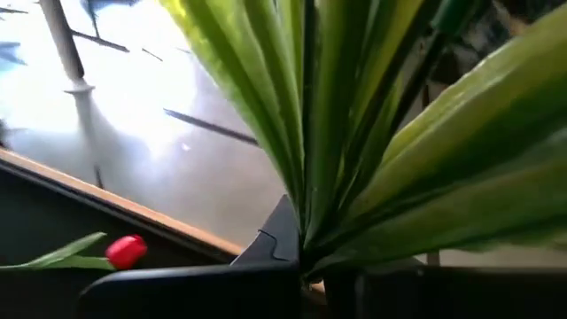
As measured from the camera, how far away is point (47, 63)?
237.9 centimetres

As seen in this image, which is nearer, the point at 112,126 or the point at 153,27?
the point at 112,126

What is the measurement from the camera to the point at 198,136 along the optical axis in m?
2.02

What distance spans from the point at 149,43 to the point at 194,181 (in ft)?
6.72

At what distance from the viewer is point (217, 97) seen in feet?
8.01

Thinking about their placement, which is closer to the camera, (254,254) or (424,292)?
(424,292)

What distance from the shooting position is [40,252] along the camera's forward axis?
1.326 ft

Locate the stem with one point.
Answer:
(305, 252)

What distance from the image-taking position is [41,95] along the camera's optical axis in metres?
2.08

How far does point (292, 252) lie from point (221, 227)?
1509 millimetres

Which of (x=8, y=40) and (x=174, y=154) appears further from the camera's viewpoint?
(x=8, y=40)

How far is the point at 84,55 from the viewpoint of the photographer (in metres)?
2.59

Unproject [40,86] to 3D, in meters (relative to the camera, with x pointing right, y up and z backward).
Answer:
(-1.884, 0.563, -2.166)

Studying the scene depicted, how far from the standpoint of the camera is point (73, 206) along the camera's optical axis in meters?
0.47

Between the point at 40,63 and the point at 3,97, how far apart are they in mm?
511

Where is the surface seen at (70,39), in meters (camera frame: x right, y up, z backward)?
(-1.571, 0.873, -2.055)

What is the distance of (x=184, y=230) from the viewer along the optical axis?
459 millimetres

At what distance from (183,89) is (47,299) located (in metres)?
2.30
